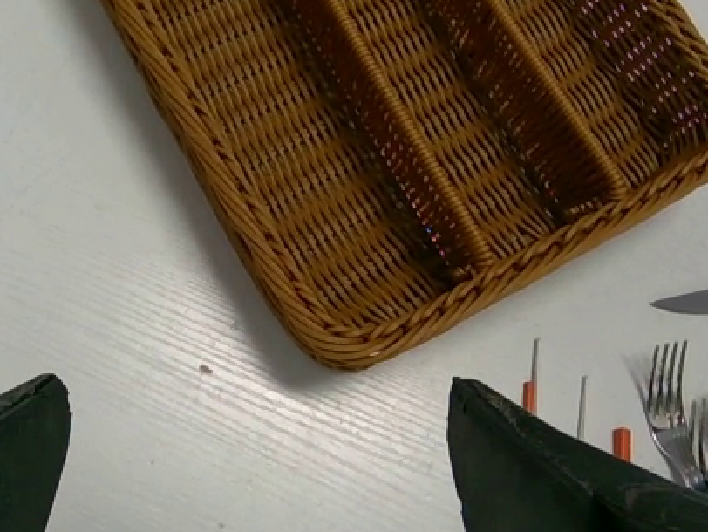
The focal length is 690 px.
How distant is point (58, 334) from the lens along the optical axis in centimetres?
33.6

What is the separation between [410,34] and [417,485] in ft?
0.89

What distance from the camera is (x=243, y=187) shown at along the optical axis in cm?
32.4

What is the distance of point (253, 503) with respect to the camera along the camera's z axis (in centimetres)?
33.6

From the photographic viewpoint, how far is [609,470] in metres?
0.09

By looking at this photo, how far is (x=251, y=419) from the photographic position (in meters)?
0.35

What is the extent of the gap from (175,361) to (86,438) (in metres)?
0.06

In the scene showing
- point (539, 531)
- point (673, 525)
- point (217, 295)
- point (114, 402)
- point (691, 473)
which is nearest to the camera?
point (673, 525)

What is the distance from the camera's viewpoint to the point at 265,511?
1.105ft

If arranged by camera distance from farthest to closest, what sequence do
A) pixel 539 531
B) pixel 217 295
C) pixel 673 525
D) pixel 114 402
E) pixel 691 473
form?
pixel 691 473 > pixel 217 295 > pixel 114 402 > pixel 539 531 > pixel 673 525

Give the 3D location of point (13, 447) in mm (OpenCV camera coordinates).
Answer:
(-60, 32, 113)

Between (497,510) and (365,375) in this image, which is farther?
(365,375)

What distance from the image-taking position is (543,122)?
0.40 metres

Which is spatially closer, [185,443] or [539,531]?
[539,531]

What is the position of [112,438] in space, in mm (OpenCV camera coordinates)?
(-121, 86, 327)

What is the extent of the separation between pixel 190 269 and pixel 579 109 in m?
0.26

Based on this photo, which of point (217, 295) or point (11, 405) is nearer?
point (11, 405)

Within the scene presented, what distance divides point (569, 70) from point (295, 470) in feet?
1.00

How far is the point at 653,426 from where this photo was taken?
0.41 metres

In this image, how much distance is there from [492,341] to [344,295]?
0.301 ft

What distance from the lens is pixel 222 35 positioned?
405 millimetres

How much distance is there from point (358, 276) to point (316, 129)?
0.295 ft

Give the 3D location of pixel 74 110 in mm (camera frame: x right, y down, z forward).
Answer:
(-157, -87, 374)
